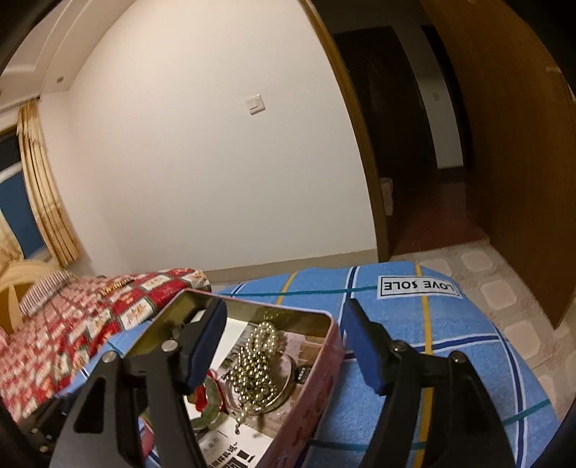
Input: From this vantage point, how far off is the point at 352,179?
A: 0.68 m
B: 1.07 m
Output: B
Input: In this picture, how far from the camera is the point at 225,233?
A: 0.93 m
B: 1.45 m
Output: B
Input: hey which is further back, the point at 226,84 or the point at 447,205
A: the point at 447,205
B: the point at 226,84
Output: A
Input: Tell me the distance from the viewpoint to the point at 161,201.
A: 2.20 m
B: 3.36 m
C: 1.45 m
Output: C
